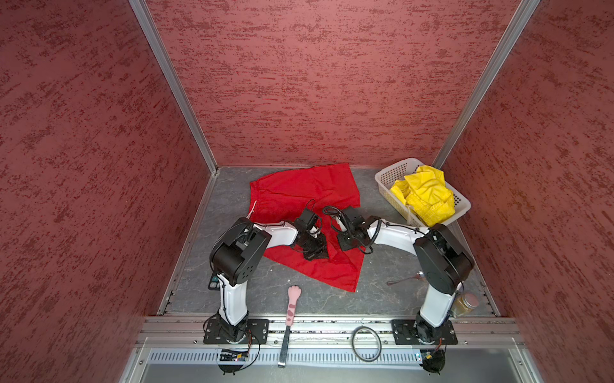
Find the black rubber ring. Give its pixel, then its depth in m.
(379, 340), 0.728 m
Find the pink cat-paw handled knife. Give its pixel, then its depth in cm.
(294, 292), 81.3 cm
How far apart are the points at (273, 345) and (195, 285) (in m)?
0.360
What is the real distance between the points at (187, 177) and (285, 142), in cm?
47.1
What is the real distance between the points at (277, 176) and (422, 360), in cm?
89.3
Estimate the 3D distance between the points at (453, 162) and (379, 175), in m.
0.389
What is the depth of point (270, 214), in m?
1.007
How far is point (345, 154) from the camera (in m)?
1.204
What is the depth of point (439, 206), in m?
0.927
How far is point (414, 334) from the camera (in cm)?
74.6
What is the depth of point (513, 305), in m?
0.788
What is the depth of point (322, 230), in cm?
95.1
